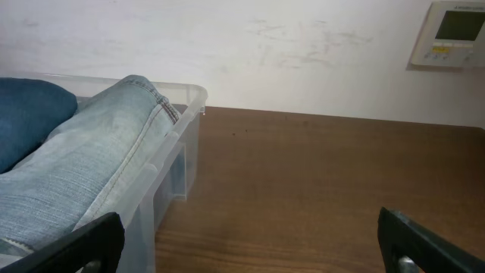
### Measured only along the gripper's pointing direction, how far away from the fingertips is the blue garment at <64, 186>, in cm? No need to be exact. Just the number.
8

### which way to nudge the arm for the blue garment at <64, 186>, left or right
left

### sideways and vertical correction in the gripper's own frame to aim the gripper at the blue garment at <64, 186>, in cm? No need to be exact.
13 left and 4 down

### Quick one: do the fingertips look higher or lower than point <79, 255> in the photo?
higher

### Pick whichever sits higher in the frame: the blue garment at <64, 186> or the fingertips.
the blue garment at <64, 186>

